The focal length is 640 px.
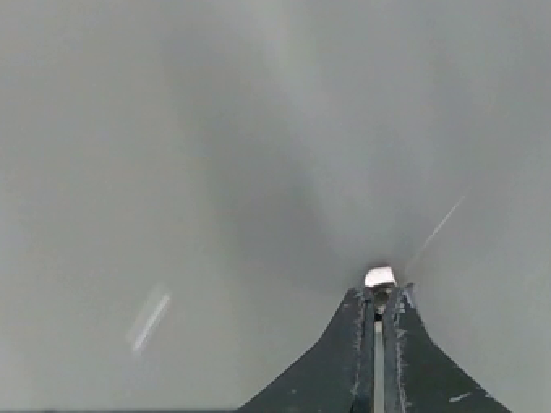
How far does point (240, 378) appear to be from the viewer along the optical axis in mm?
160

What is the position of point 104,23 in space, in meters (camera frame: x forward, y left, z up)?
(0.155, 0.039, 0.042)

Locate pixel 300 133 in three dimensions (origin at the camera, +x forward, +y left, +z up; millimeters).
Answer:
(152, -6, 17)

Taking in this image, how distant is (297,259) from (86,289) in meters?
0.05

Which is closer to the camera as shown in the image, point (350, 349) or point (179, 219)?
point (350, 349)

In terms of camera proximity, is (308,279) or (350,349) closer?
(350,349)

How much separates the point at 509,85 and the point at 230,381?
0.327 feet

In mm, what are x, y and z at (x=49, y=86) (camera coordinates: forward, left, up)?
(158, 52, 28)

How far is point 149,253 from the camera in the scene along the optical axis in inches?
6.28

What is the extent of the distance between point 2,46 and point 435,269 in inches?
4.50

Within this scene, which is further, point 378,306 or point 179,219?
point 179,219

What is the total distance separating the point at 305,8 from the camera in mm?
148

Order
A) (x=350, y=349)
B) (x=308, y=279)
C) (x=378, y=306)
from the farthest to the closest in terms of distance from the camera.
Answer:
(x=308, y=279)
(x=378, y=306)
(x=350, y=349)

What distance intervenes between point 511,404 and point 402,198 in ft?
0.20

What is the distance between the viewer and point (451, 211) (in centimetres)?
14.9

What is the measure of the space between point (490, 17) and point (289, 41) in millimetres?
47

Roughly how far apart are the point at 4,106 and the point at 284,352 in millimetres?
88

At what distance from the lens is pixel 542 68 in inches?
5.61

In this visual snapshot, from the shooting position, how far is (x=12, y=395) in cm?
16.8

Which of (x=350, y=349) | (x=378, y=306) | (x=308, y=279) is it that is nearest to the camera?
(x=350, y=349)

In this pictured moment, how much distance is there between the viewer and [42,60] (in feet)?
0.52

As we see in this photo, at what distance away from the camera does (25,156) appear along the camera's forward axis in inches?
6.32

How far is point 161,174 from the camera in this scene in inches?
6.18
